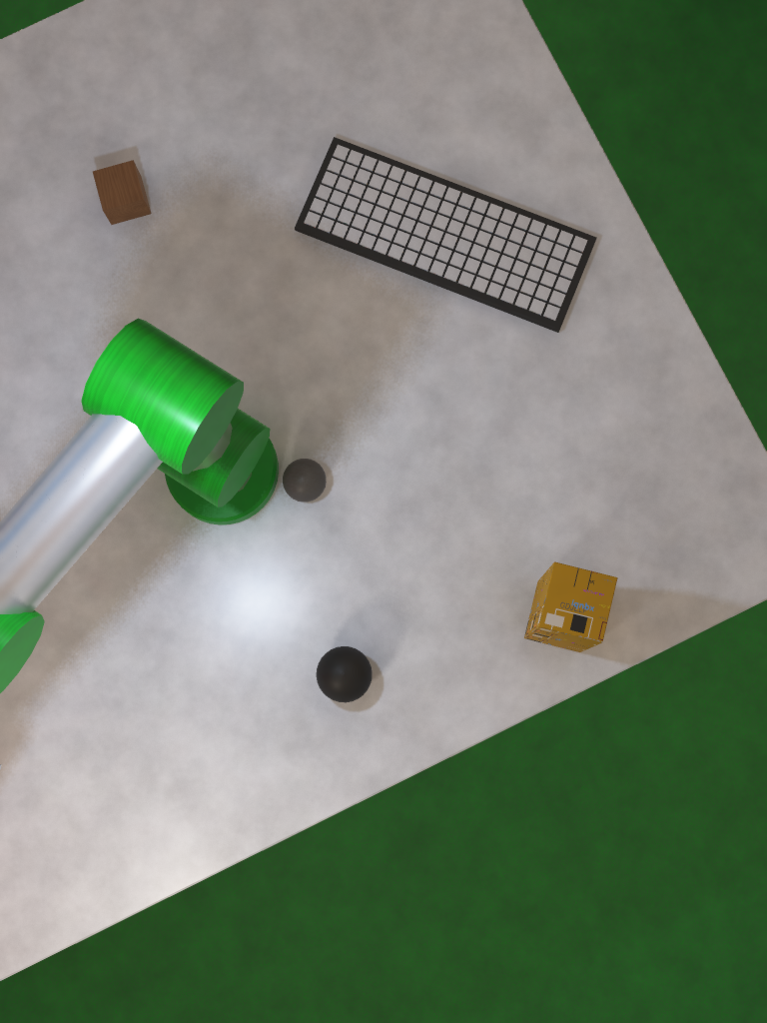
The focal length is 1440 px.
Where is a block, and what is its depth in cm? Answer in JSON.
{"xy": [122, 192], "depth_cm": 178.9}
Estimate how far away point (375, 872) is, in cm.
256.1
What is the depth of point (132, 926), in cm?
255.6
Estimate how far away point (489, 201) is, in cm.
181.8
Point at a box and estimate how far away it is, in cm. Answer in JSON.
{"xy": [570, 607], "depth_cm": 154.2}
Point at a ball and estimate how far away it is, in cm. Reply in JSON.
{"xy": [344, 674], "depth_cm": 168.2}
